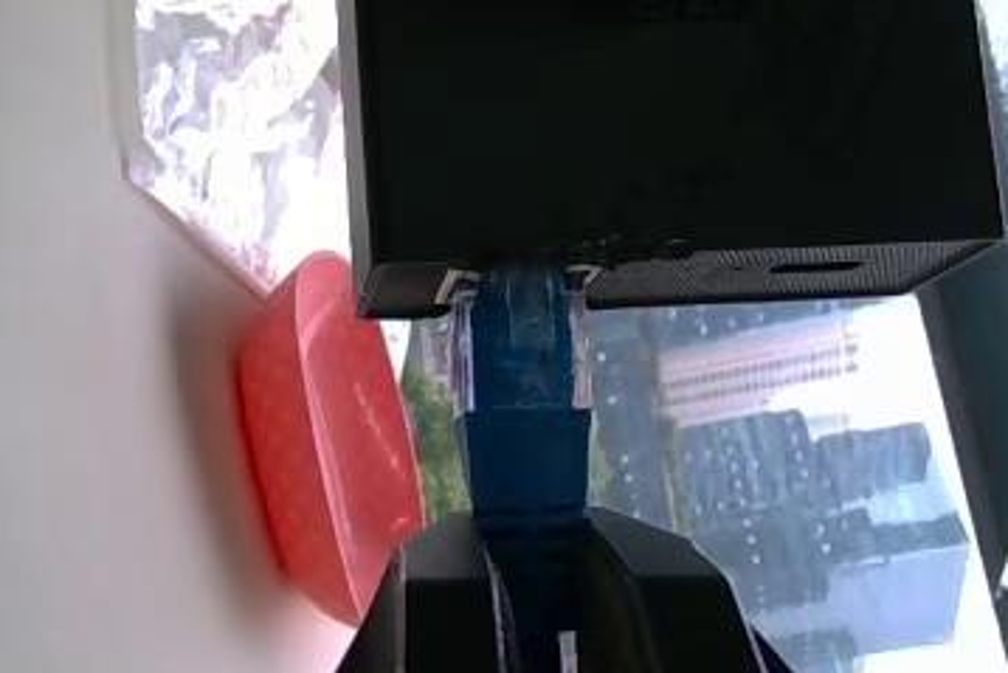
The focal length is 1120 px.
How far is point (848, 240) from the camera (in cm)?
8.8
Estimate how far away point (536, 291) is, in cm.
9.1
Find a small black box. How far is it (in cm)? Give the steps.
Position in the image: (660, 49)
Opposite edges: (341, 58), (974, 30)
Span in the image = √((974 - 341)² + (58 - 30)²) = 634 px
True span ≈ 5.1 cm
Depth = focal length × true span / span in the image = 1120 × 5.1 / 634 = 9.0 cm
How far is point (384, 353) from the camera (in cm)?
54.7
